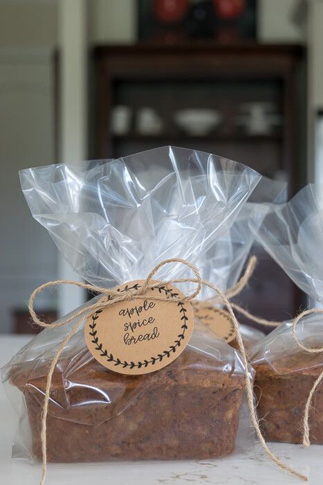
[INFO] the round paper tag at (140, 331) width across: 7 centimeters
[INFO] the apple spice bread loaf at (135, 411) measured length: 13 centimeters
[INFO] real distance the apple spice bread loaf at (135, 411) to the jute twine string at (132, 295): 7 centimeters
